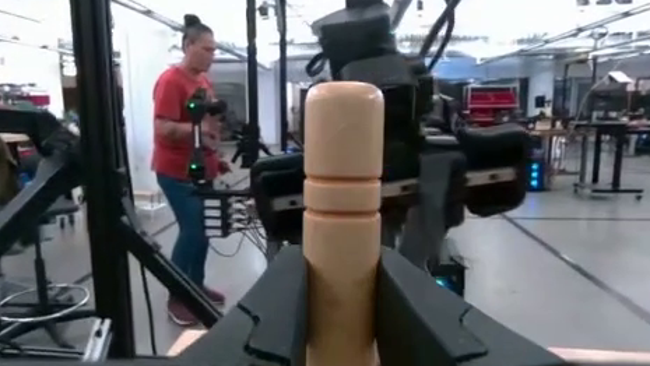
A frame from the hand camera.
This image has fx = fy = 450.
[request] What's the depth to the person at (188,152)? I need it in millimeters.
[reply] It's roughly 2073 millimeters from the lens.
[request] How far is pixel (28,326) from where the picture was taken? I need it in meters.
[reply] 2.272 meters or so.
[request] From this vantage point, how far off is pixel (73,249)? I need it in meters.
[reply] It's about 3.399 meters away.
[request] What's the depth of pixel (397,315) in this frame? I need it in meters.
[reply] It's 0.082 meters away.
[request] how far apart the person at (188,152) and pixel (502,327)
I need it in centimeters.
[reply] Best guess: 211.7 centimeters.
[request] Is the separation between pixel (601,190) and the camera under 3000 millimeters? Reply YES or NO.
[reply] NO
